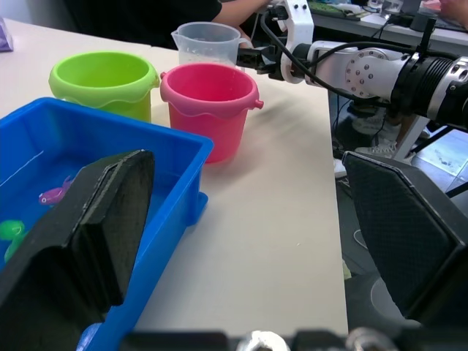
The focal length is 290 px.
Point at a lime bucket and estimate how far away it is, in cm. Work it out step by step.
Pixel: (74, 77)
Edges: (54, 66), (149, 91)
Apparent size = √((149 - 54)² + (91 - 66)²) = 98 px
Physical size ≈ 11.1 cm
Depth = focal length × physical size / apparent size = 290 × 11.1 / 98 = 32.8 cm
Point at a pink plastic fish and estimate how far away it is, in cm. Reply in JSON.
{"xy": [53, 197], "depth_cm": 27.2}
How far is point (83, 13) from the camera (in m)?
0.802
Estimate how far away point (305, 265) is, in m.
0.271
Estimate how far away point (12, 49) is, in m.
0.566
